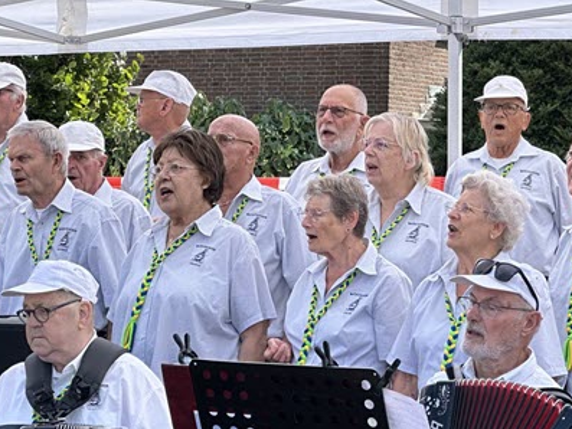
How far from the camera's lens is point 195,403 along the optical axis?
16.7ft

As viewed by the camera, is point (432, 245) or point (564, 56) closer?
point (432, 245)

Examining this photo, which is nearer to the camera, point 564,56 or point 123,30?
point 123,30

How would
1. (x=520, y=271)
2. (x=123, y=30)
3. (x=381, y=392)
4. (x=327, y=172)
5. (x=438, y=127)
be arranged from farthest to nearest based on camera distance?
(x=438, y=127) > (x=123, y=30) > (x=327, y=172) > (x=520, y=271) > (x=381, y=392)

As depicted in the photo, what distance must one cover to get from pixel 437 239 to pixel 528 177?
1.00 meters

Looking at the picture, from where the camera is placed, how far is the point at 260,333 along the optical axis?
272 inches

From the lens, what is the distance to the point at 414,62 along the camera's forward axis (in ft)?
86.0

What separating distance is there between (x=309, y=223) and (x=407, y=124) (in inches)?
42.8

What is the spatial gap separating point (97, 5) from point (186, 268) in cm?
480

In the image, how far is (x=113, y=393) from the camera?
19.4 feet

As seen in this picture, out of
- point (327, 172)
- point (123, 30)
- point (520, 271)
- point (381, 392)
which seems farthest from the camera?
point (123, 30)

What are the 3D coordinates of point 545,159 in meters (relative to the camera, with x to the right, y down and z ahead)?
(1.39, -0.30, 8.25)

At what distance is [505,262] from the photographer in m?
5.68

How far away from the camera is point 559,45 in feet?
82.5

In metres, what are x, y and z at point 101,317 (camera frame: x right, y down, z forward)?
(-0.95, 0.53, 7.99)

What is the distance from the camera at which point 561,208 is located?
821 cm

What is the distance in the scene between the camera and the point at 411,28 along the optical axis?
10505mm

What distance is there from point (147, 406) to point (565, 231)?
2.35m

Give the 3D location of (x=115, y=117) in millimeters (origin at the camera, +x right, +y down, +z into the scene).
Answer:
(-2188, -1253, 20026)

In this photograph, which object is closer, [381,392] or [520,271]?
[381,392]

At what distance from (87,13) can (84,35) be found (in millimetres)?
164

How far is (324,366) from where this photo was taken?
4753mm

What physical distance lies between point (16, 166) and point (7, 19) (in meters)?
3.27
